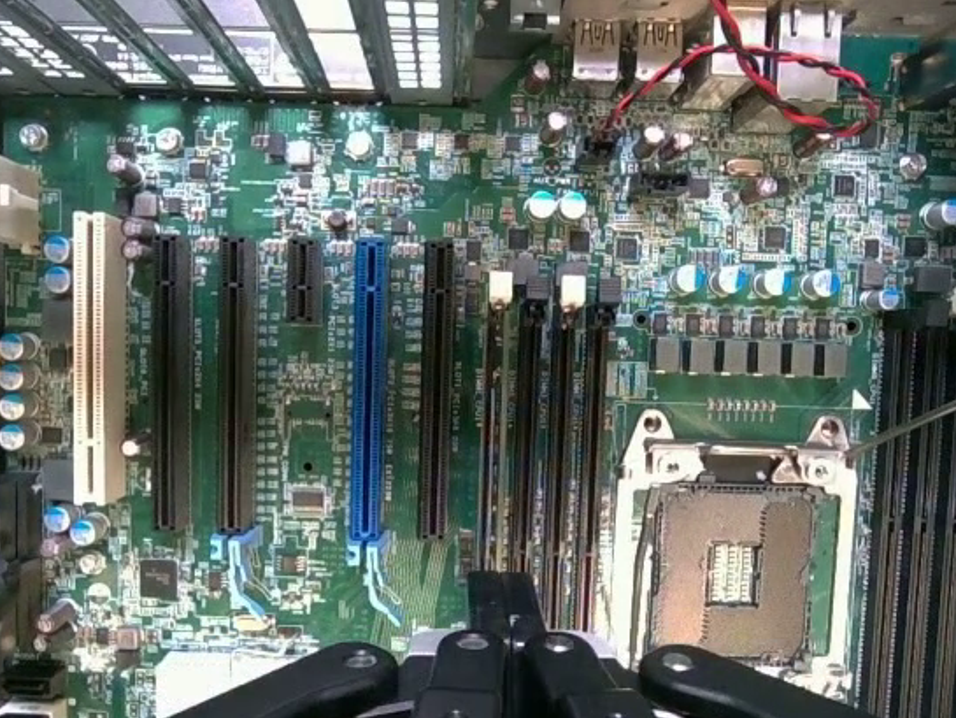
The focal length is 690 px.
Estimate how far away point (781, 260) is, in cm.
21.4
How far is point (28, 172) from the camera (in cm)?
20.6
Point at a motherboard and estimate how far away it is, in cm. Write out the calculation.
Position in the image: (363, 355)
Edge pixels: (8, 420), (881, 363)
Apparent size = √((881 - 8)² + (420 - 363)²) = 875 px
True size ≈ 27.5 cm
Depth = focal length × true size / apparent size = 690 × 27.5 / 875 = 21.7 cm
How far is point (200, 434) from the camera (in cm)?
21.6
